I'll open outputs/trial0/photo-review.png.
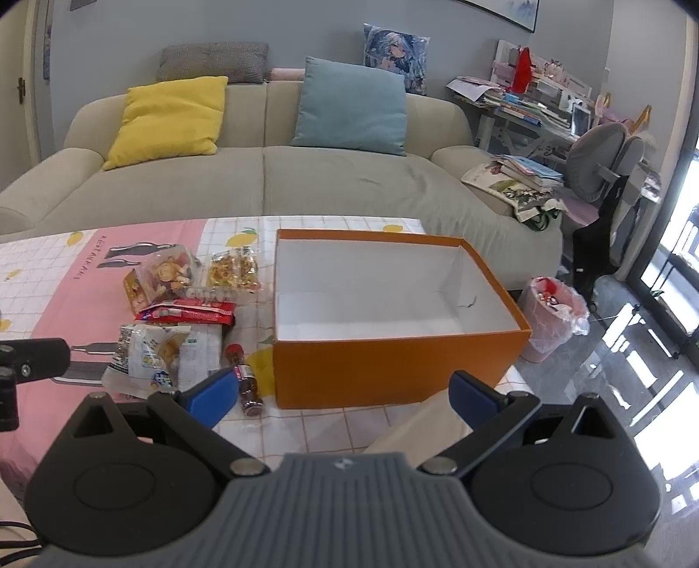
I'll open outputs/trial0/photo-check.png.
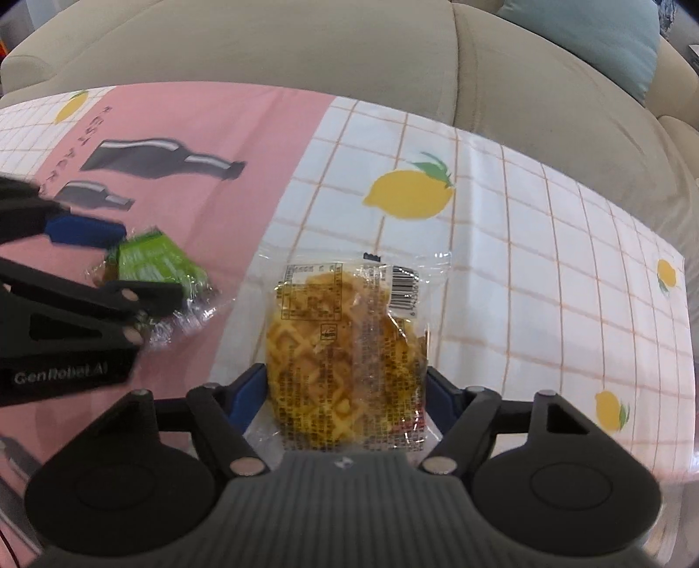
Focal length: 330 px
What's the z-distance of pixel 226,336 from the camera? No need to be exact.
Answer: roughly 17 cm
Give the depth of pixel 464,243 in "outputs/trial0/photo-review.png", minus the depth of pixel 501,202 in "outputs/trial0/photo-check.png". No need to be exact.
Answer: 27 cm
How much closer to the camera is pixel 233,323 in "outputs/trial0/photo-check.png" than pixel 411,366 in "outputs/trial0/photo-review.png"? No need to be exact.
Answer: 17 cm
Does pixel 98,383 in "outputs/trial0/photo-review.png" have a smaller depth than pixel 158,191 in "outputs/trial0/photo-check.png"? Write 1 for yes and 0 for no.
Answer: 0
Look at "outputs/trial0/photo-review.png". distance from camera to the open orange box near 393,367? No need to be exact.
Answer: roughly 34 cm
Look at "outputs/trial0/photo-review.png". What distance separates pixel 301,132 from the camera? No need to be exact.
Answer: roughly 117 cm
